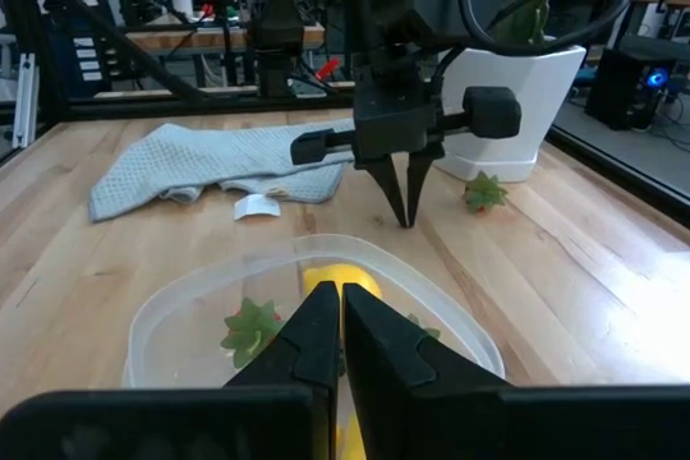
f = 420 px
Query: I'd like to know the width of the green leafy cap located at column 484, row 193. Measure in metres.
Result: About 0.036 metres, judging by the image.
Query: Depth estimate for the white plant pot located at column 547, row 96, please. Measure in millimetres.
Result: Roughly 415 millimetres.
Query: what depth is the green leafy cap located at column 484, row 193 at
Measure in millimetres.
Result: Roughly 403 millimetres.
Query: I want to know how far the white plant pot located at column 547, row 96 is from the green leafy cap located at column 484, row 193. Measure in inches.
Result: They're about 4.8 inches apart.
